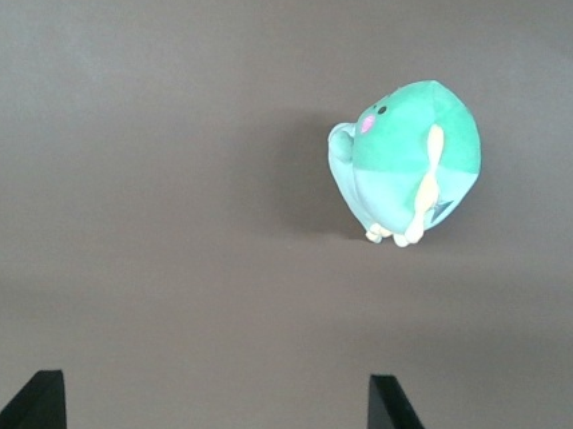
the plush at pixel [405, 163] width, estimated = 10.8cm
